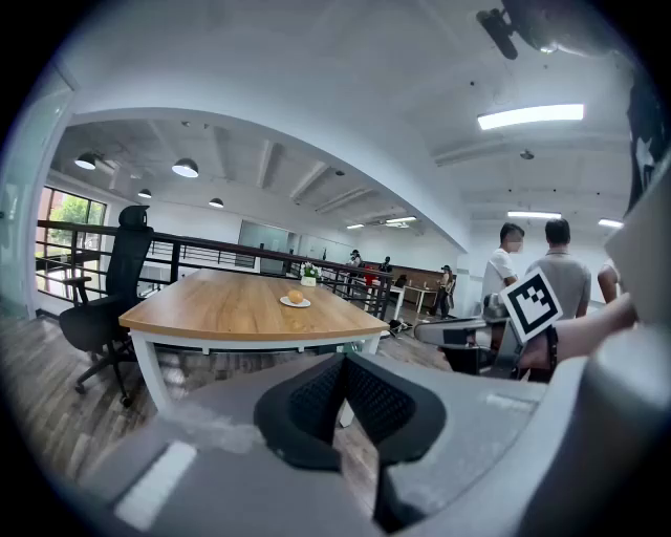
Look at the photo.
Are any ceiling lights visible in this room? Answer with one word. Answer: Yes
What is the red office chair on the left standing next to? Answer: The chair is black, and it's beside the table.
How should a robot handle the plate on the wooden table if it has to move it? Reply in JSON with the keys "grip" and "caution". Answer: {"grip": "hold the rim gently and keep the plate level", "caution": "move slowly so the item on it does not roll off"}
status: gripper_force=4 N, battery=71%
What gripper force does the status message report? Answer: 4 N
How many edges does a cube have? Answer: A cube has twelve edges.
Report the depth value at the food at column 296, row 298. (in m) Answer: 0.72 meters
